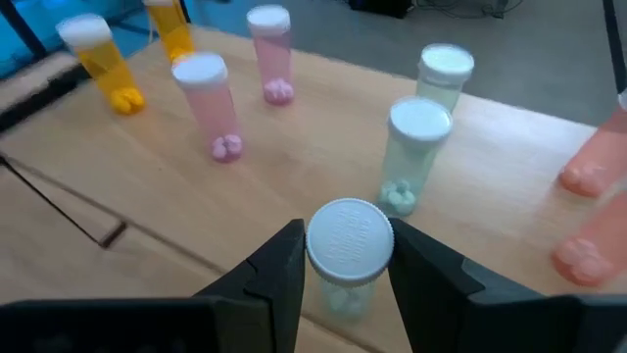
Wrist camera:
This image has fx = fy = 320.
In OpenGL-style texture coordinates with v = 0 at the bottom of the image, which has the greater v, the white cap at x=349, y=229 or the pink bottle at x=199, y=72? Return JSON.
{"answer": "the pink bottle"}
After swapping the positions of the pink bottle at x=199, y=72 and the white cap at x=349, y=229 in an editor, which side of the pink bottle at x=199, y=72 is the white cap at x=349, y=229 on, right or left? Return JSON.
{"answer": "left"}
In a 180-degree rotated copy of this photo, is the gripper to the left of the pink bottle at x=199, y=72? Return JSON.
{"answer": "yes"}
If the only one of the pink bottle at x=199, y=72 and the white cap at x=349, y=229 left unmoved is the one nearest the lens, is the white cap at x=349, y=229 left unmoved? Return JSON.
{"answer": "yes"}
